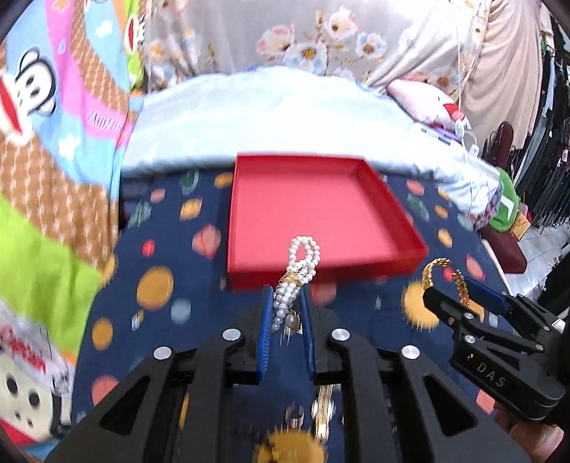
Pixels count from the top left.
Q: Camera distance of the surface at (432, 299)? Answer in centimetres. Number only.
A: 14.1
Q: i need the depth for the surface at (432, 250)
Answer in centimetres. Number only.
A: 32.0
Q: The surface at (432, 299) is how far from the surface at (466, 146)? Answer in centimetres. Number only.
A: 78.9
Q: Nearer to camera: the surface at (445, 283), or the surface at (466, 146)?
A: surface at (445, 283)
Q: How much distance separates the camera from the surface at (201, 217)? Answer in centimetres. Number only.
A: 33.1
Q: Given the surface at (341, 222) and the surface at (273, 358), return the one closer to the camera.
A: surface at (273, 358)
